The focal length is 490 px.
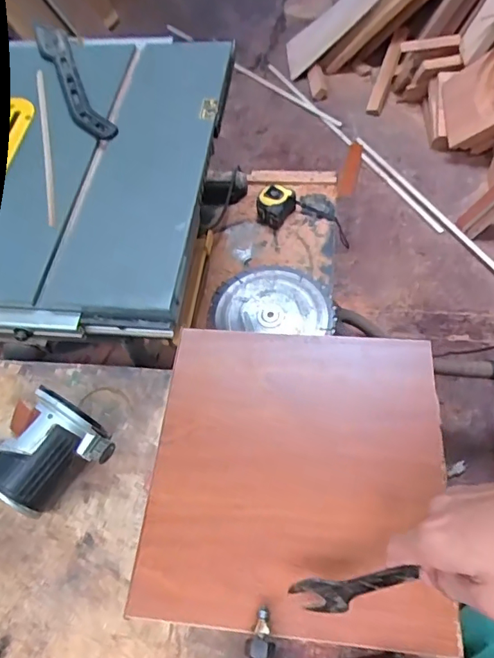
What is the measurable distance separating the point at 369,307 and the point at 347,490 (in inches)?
45.91

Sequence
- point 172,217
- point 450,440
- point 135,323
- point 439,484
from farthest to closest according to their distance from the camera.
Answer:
point 450,440 → point 172,217 → point 135,323 → point 439,484

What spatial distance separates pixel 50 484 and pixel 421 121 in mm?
1987

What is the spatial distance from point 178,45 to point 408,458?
2.577 feet

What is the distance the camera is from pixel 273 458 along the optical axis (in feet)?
1.582

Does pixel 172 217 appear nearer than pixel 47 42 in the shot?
Yes

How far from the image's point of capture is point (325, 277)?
96.0 centimetres

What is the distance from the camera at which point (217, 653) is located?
41.4 centimetres

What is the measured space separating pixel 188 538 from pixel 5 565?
0.589 feet

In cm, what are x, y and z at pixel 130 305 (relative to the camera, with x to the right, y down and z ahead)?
(-14.1, -2.9, 59.7)

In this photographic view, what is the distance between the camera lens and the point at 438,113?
1904mm

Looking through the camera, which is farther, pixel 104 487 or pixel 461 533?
pixel 104 487

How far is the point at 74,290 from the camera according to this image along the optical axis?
2.010 ft

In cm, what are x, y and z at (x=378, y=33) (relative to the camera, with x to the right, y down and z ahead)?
(52.6, -118.3, 198.3)

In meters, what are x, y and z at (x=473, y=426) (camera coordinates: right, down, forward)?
(0.610, 0.263, 1.322)

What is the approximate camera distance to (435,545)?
0.963ft

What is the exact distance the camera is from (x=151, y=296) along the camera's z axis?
599mm

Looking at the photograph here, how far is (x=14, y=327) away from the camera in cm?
60.6

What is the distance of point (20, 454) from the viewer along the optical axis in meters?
0.446

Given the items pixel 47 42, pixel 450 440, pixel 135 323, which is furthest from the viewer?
pixel 450 440

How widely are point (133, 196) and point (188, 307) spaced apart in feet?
0.781

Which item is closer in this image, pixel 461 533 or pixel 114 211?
pixel 461 533

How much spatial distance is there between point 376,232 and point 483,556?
162.0cm
